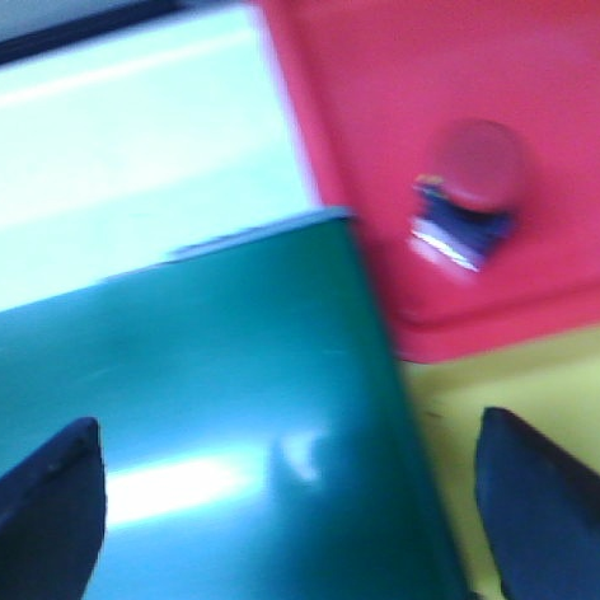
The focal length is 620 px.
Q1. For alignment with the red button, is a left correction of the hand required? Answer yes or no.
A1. no

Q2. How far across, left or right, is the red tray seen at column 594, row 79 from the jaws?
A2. 0.160 m to the right

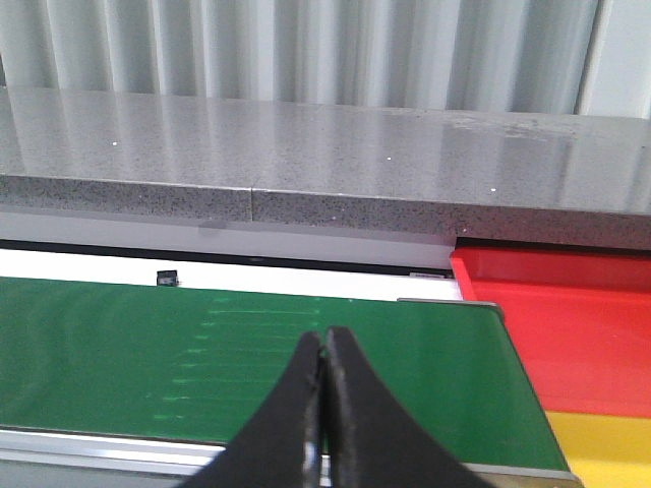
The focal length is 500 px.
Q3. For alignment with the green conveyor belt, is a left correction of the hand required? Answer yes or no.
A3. yes

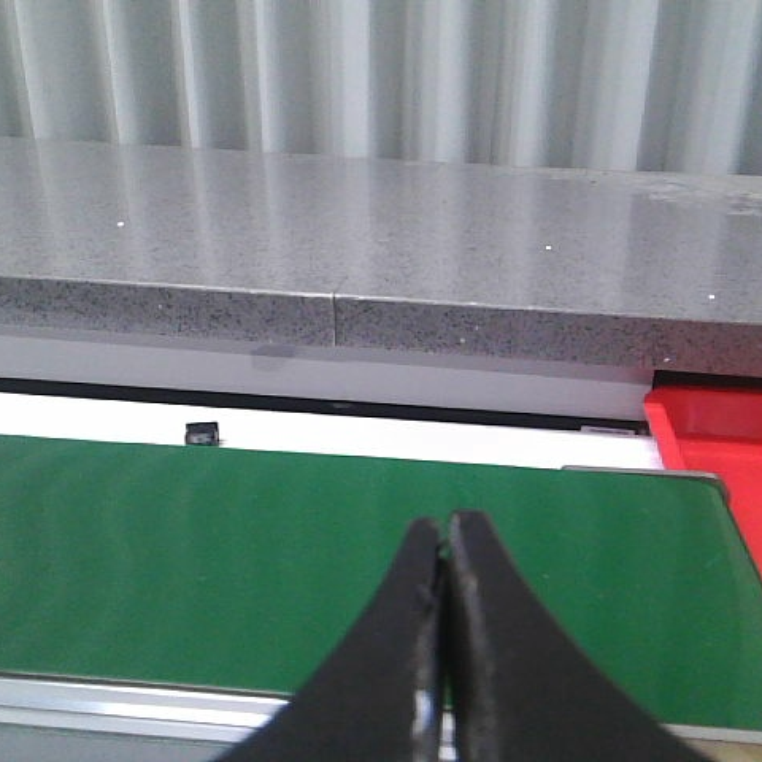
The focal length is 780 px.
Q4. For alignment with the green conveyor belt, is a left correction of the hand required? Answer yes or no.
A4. yes

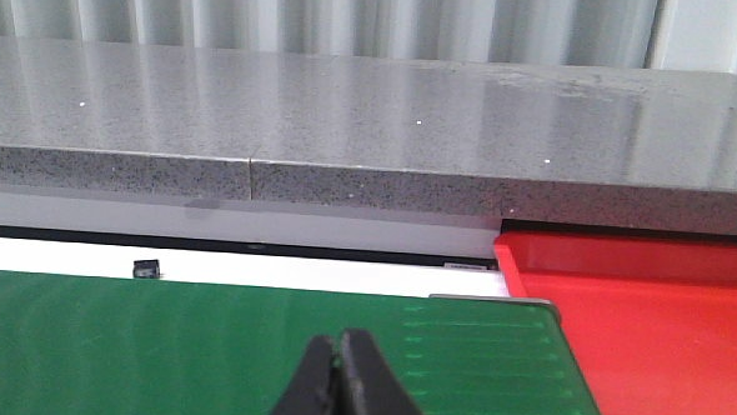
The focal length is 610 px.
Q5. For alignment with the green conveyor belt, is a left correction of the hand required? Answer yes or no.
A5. yes

